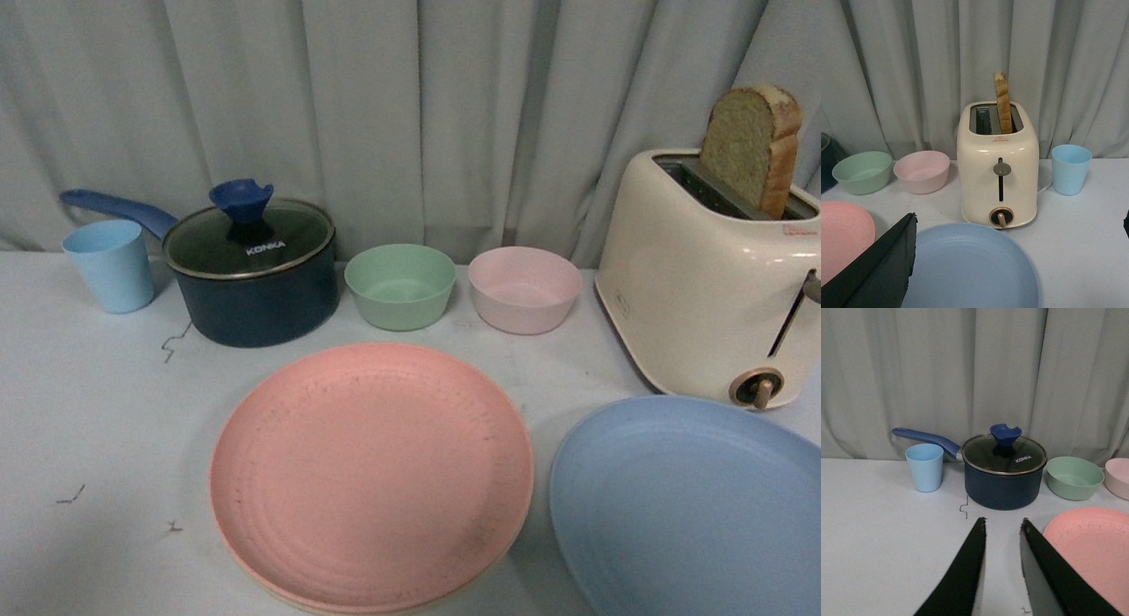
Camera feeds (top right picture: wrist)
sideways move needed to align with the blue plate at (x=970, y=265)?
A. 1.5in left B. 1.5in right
A
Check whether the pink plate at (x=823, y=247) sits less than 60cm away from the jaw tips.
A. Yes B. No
A
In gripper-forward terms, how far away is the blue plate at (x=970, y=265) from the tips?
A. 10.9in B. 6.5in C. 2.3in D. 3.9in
B
